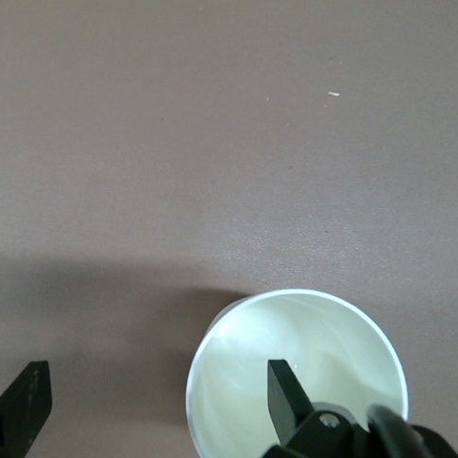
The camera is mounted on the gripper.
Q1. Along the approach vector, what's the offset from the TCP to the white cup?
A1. approx. 0.7 inches

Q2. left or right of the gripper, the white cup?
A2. right

